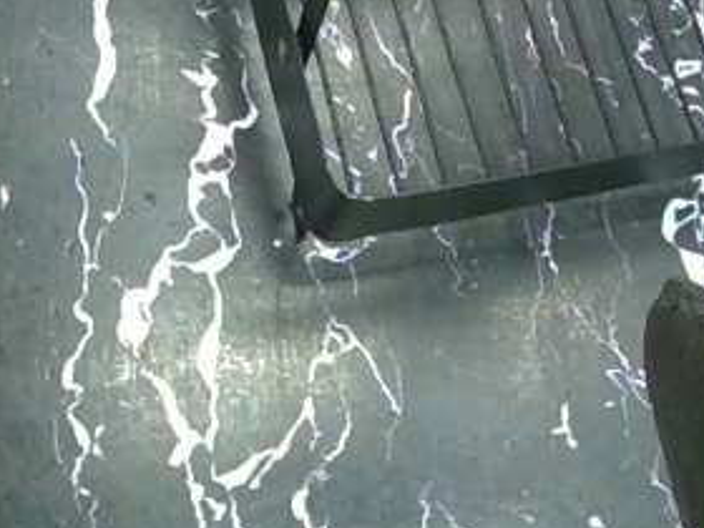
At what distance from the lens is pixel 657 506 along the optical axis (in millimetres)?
404

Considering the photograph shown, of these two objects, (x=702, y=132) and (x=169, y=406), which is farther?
(x=702, y=132)

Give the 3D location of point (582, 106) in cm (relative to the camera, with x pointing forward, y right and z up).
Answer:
(44.1, 9.4, 6.5)

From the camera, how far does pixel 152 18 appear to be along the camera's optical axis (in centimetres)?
41.1

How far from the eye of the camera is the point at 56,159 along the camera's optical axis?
1.280 feet

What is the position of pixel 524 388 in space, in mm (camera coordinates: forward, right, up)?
(405, 63, -45)

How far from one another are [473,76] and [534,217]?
6.2 centimetres

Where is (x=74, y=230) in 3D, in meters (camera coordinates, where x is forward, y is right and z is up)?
(0.385, -0.099, 0.012)

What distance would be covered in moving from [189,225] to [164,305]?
31 millimetres

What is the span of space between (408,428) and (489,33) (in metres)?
0.162

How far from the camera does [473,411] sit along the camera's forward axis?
0.399 m

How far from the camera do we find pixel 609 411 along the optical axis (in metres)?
0.410

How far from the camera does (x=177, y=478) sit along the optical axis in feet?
1.219

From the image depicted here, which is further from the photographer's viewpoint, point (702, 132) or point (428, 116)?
point (702, 132)

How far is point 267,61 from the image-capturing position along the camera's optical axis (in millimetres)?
387

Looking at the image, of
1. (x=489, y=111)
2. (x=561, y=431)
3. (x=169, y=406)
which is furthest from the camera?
(x=489, y=111)

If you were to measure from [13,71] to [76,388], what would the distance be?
11.9 cm

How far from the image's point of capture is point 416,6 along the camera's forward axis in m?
0.437

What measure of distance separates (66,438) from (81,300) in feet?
0.154

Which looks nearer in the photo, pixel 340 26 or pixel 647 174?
pixel 647 174

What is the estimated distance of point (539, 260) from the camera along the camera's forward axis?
41.9 centimetres

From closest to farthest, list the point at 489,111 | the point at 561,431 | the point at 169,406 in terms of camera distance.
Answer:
the point at 169,406 → the point at 561,431 → the point at 489,111

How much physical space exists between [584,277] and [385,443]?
0.333 feet
